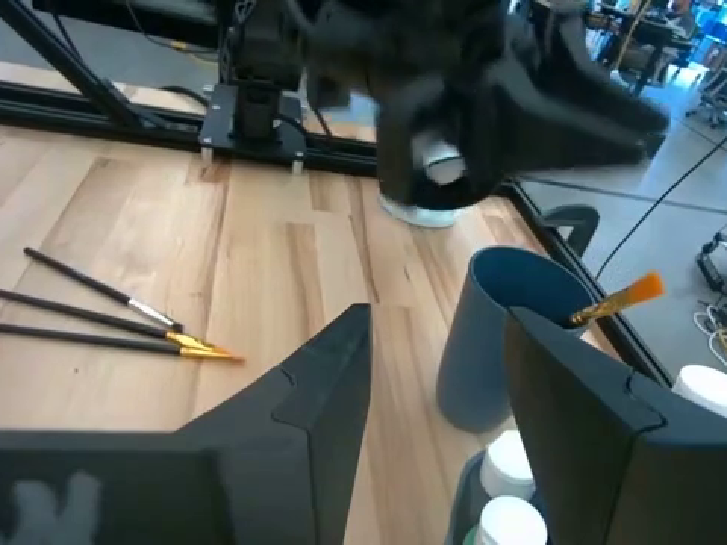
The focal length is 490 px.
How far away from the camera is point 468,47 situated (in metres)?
0.240

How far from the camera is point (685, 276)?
2.472m

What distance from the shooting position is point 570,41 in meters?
0.254

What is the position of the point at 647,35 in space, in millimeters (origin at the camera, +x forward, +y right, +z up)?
(3640, 2201, 1839)

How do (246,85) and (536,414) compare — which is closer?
(536,414)

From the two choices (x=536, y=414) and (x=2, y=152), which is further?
(x=2, y=152)

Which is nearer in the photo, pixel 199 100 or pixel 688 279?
pixel 199 100

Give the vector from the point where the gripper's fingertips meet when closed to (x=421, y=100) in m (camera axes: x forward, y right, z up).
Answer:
(0.094, 0.005, 0.090)

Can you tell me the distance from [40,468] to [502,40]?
253 mm

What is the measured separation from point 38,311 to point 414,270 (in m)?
0.321

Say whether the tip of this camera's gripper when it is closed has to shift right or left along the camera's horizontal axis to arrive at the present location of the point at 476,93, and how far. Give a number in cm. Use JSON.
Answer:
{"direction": "right", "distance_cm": 3.2}

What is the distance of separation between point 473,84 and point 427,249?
0.336 meters

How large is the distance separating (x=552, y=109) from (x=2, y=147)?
548mm

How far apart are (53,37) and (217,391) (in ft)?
1.407

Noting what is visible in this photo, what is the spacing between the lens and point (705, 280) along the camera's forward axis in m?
2.482

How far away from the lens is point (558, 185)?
3122 millimetres

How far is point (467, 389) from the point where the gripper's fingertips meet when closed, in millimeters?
242

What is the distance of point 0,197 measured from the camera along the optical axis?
46.4 cm

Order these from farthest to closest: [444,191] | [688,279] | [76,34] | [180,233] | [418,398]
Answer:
[688,279] → [76,34] → [180,233] → [418,398] → [444,191]

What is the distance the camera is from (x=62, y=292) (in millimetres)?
389

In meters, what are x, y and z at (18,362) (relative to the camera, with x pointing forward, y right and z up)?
(0.333, -0.221, -0.058)

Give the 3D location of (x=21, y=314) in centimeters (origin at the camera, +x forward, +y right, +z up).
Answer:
(36.4, -24.0, -2.9)

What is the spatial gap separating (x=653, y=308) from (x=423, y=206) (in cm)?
233.0

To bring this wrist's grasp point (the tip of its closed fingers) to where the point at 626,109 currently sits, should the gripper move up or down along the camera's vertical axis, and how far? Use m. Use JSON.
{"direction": "up", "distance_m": 0.100}

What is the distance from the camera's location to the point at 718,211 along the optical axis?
3.271 metres

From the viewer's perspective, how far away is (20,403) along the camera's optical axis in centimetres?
31.1

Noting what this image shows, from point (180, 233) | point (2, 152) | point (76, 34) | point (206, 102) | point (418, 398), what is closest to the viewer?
point (418, 398)
